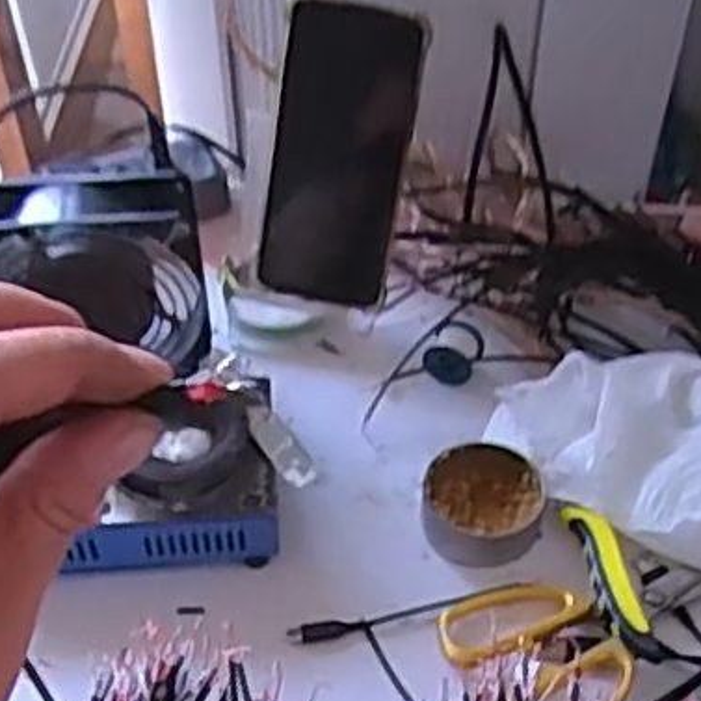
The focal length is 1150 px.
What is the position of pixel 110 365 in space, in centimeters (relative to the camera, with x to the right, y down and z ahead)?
(-4.6, 0.4, 23.3)

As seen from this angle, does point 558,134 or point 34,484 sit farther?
point 558,134

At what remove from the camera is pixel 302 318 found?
0.700 meters

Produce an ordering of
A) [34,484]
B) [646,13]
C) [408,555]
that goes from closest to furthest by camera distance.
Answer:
[34,484] → [408,555] → [646,13]

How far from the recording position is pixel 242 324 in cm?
69.7

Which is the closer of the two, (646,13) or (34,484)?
(34,484)

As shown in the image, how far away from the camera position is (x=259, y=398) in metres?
0.605

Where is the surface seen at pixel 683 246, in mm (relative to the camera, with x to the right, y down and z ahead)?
(213, -66, 732)

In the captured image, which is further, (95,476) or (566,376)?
(566,376)

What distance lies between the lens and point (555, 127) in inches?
30.77

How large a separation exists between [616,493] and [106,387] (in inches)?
15.60

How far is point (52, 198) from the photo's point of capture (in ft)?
2.022

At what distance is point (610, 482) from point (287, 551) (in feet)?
0.558

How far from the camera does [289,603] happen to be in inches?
22.20

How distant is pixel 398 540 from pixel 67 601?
165 mm

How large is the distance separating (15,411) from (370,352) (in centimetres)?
47.4

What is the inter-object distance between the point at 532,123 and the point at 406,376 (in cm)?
20.8

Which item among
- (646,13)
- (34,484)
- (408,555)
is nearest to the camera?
(34,484)

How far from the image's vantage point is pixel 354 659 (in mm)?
541

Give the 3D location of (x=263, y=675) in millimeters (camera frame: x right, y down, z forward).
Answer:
(-38, 140, 488)

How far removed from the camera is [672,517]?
0.547 m

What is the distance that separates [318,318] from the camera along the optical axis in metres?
0.699

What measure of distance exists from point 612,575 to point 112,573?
0.245 m
